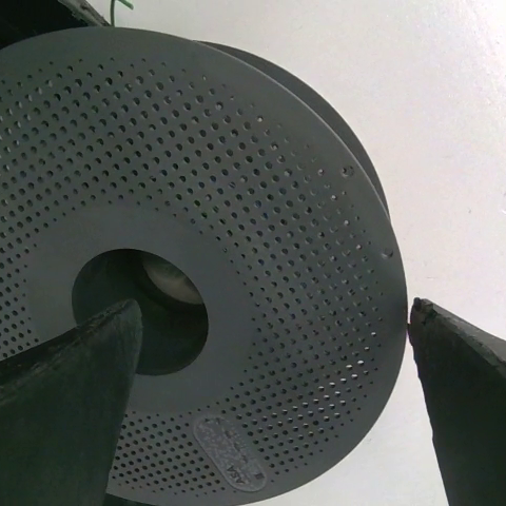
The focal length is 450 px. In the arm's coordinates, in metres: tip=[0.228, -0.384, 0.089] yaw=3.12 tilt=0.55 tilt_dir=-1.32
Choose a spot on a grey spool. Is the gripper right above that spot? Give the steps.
Grey spool: pixel (147, 158)
Where the gripper would land: (279, 295)
Offset right in the image: about -0.043 m
Offset up in the image: about 0.047 m
Image right, in the arm's axes = (cos(yaw), sin(yaw)) = (cos(3.12), sin(3.12)) = (-1.000, 0.022)
Image up, in the arm's axes = (-sin(yaw), cos(yaw)) = (-0.022, -1.000)
Move = offset right * image right + offset up * image up = -0.043 * (-1.000, 0.022) + 0.047 * (-0.022, -1.000) = (0.042, -0.048) m
New position = tip + move = (0.228, -0.384) + (0.042, -0.048) = (0.270, -0.432) m
Length of the move = sqrt(0.042^2 + (-0.048)^2) = 0.064 m
Lined up (within 0.02 m)? 0.064 >= 0.02, so no
